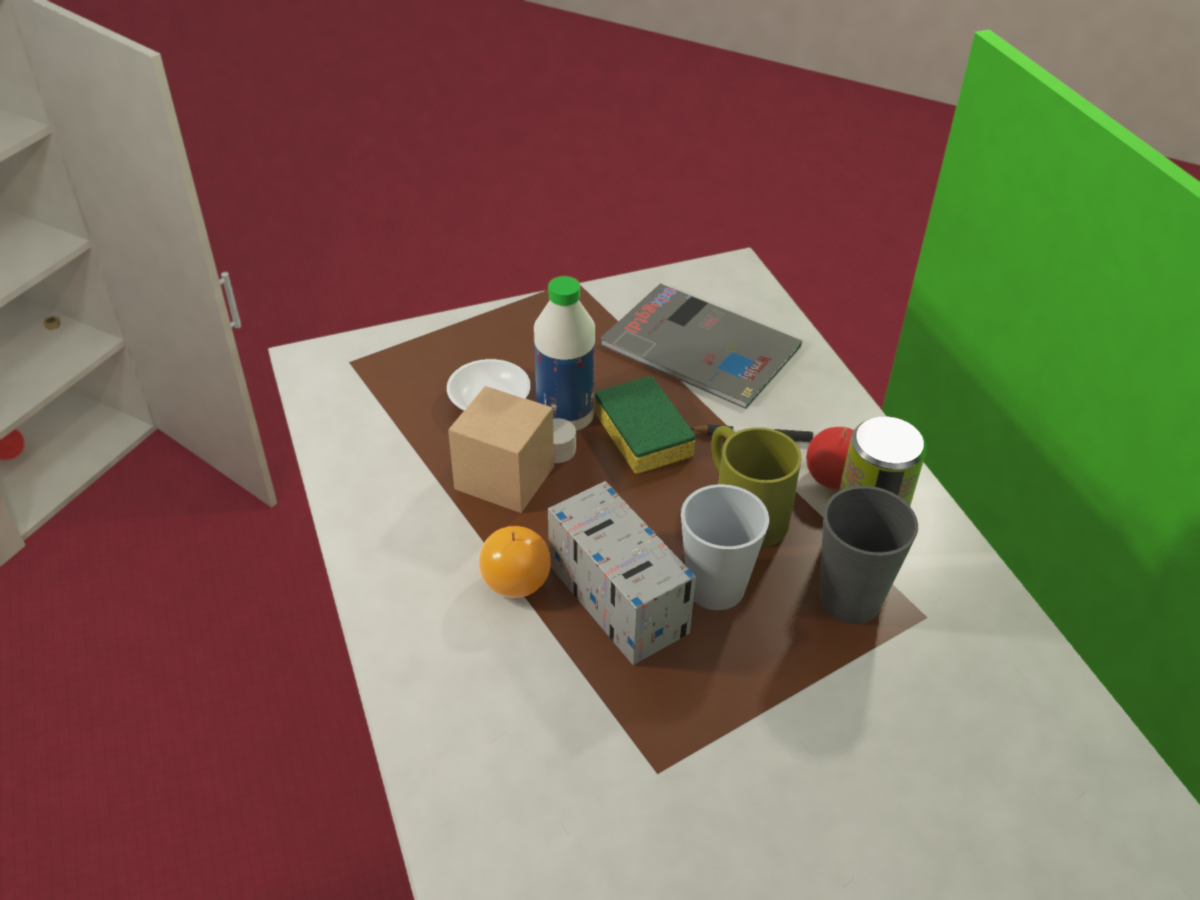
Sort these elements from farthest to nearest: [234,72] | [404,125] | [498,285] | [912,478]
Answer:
[234,72], [404,125], [498,285], [912,478]

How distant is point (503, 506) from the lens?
1.13 meters

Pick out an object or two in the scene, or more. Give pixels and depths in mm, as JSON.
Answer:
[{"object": "cup", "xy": [722, 526], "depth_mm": 1052}, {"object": "mug", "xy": [761, 463], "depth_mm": 1119}]

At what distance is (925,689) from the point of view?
39.01 inches

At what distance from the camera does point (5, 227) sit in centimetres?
210.5

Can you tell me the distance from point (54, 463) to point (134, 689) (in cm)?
60.1

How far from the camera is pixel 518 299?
4.514 feet

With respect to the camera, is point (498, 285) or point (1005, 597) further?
point (498, 285)

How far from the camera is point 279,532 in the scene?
220.7 cm

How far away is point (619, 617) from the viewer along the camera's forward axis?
0.99m

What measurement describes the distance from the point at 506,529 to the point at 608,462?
0.18 metres

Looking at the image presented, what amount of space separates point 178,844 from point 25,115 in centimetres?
120.7

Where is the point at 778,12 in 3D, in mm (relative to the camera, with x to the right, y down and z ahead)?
(541, -1326, 3535)

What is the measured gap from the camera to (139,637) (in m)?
2.03

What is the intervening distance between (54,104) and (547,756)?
1.50 m

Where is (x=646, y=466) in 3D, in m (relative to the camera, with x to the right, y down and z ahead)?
(0.046, 0.016, 1.166)

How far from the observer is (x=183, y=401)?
7.331ft

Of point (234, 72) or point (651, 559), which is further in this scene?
point (234, 72)
